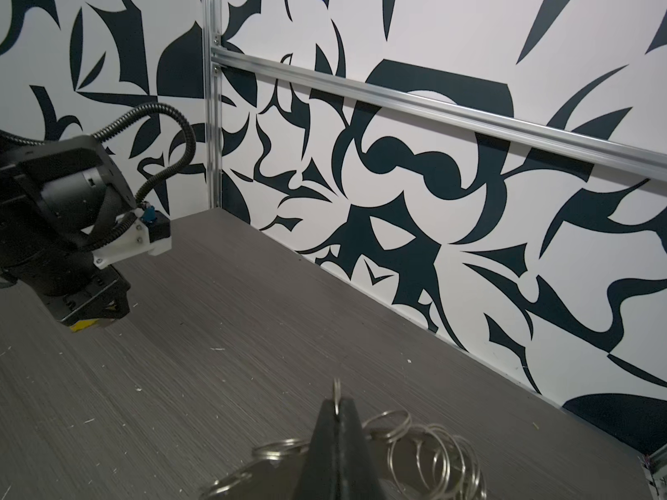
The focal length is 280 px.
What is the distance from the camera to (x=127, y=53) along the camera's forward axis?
63.2cm

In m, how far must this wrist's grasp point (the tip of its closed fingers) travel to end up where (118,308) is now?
0.409

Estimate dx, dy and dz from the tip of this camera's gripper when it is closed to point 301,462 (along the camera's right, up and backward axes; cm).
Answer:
(-4.1, -20.2, -26.1)

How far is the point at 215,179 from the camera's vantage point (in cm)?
91.5

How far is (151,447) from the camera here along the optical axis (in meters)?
0.352

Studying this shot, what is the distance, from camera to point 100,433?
1.161 ft

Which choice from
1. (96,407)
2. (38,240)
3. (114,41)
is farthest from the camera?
(114,41)

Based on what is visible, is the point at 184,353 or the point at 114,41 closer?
the point at 184,353

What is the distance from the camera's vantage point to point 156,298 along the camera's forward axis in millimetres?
554

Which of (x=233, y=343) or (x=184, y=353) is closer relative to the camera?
(x=184, y=353)

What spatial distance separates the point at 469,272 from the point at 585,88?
13.01 inches

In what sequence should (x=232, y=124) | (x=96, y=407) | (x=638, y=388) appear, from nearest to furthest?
(x=96, y=407), (x=638, y=388), (x=232, y=124)

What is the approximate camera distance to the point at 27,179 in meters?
0.233

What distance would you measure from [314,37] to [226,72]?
302mm

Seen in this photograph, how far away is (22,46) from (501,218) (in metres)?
0.910

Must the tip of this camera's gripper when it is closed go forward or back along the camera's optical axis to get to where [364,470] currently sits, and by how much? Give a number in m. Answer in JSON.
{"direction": "back", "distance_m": 0.030}

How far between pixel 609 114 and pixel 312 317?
22.80 inches

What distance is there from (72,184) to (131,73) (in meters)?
0.568

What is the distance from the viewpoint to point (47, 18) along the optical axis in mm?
520

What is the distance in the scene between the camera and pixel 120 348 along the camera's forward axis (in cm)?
45.4

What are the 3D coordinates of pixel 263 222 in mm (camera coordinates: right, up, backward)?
(-218, 79, -876)

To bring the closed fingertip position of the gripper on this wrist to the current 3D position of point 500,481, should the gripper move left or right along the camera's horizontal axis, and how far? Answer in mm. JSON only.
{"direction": "right", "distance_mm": 240}

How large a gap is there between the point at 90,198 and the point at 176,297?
13.78 inches

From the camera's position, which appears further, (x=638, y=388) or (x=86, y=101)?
(x=86, y=101)

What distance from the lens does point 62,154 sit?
0.783ft

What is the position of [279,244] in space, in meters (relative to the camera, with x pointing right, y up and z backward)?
(-0.156, 0.013, -0.809)

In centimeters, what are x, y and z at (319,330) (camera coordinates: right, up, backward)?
(-3.0, -15.3, -56.7)
